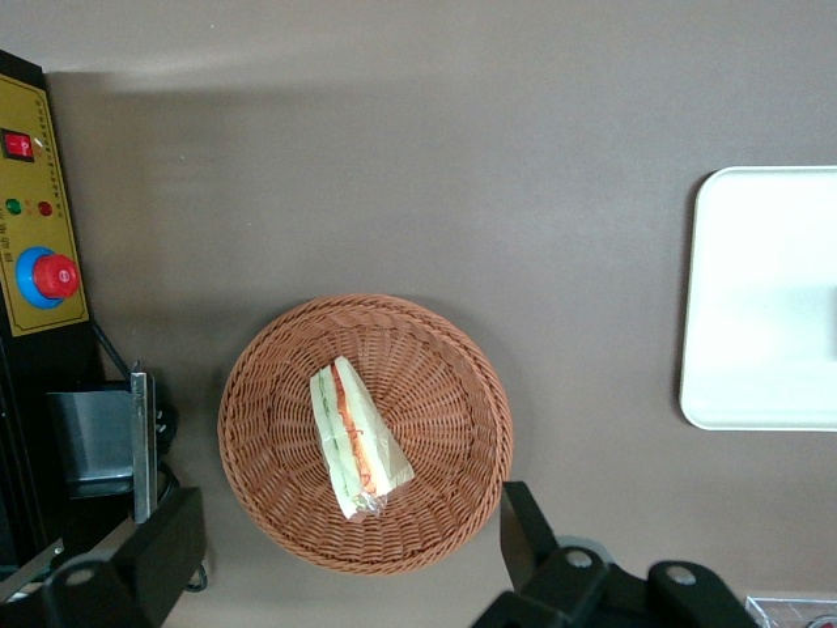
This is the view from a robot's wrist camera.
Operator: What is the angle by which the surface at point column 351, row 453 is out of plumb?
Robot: roughly 48°
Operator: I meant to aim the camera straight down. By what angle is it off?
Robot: roughly 10°
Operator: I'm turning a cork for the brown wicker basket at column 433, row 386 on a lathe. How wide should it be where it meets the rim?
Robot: roughly 27.4 cm
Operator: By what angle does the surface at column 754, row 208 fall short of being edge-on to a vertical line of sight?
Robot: roughly 89°
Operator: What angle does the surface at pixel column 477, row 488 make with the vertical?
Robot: roughly 29°
